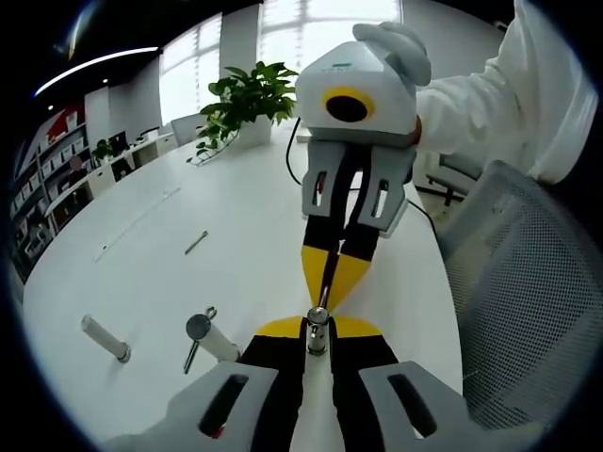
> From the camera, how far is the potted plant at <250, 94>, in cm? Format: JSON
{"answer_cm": 58.8}
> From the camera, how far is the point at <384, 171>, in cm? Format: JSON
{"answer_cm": 12.6}
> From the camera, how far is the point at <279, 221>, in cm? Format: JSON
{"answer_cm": 30.3}
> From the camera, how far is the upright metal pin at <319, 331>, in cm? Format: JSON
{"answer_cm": 12.3}
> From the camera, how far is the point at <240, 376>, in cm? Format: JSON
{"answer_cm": 5.1}
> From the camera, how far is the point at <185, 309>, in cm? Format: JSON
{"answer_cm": 17.1}
